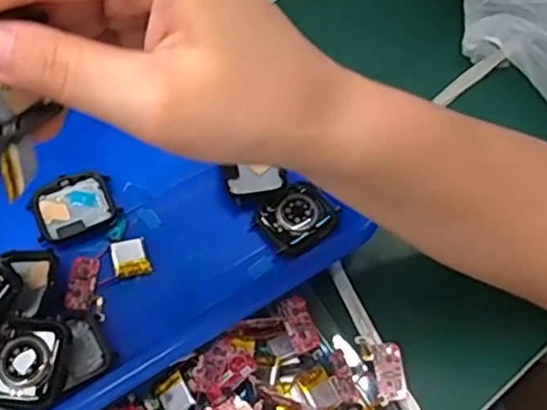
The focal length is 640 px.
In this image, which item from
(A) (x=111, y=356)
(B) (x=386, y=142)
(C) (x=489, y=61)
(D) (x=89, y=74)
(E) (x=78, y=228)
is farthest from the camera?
(C) (x=489, y=61)

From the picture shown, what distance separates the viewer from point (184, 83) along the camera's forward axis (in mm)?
171

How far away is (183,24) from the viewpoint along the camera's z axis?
6.96 inches

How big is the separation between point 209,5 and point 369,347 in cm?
22.8

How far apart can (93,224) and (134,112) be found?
19.7 cm

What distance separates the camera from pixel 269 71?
187mm

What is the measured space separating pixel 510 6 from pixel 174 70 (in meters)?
0.34

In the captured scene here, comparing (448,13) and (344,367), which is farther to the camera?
(448,13)

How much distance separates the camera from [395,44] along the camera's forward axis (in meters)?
0.46

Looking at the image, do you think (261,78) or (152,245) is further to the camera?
(152,245)

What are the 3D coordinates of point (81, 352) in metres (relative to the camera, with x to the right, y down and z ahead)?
(-0.096, 0.074, 0.316)

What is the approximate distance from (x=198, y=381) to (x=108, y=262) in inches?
3.23

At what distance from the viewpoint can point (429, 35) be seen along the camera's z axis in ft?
1.50

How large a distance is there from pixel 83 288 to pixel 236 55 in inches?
7.93

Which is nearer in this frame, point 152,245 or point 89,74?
point 89,74

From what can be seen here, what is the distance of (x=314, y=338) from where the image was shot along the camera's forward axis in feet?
1.11

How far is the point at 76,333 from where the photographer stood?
1.050 ft

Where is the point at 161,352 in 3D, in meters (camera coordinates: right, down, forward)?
(-0.058, 0.076, 0.330)

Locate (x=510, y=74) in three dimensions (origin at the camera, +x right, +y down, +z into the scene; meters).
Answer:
(0.157, -0.087, 0.437)

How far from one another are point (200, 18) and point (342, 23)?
309mm

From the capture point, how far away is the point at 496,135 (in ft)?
0.88

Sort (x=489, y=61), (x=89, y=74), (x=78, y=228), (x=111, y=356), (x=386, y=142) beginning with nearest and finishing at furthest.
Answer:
1. (x=89, y=74)
2. (x=386, y=142)
3. (x=111, y=356)
4. (x=78, y=228)
5. (x=489, y=61)

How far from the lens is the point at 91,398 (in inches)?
12.07
